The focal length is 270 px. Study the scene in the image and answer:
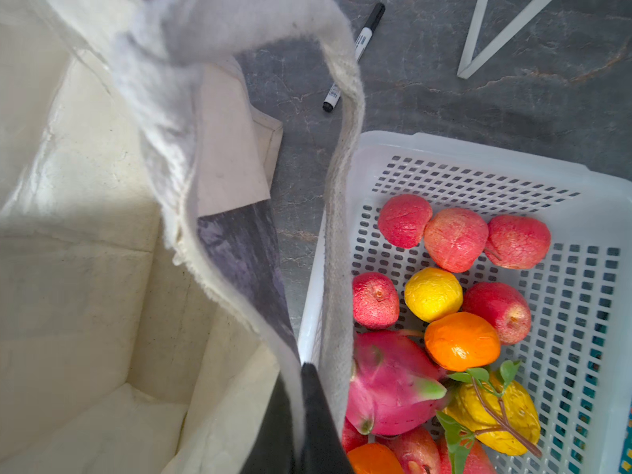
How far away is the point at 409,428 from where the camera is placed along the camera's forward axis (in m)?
0.259

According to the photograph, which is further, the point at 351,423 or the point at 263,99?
the point at 263,99

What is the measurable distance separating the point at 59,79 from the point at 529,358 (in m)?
0.489

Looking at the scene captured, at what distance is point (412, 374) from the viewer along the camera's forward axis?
24.7 cm

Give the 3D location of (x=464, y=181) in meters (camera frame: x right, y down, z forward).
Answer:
(0.139, -0.049, 0.262)

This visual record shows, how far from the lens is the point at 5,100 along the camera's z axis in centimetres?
16.3

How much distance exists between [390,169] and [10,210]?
1.089ft

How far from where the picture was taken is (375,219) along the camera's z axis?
0.336 m

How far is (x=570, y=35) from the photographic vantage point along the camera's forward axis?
340mm

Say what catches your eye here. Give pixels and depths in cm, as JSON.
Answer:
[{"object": "white basket", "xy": [488, 151], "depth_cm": 23.1}, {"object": "black marker", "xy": [364, 38], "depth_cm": 32.3}]

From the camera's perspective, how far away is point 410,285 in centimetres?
30.0

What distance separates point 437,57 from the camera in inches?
13.26

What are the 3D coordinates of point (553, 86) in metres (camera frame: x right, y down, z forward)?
(0.287, -0.171, 0.340)

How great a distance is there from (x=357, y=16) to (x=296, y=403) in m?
0.406

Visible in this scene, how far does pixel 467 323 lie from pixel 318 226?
178 mm

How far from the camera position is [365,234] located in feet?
1.091

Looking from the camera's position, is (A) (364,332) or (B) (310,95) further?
(B) (310,95)

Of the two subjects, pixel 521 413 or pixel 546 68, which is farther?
pixel 546 68
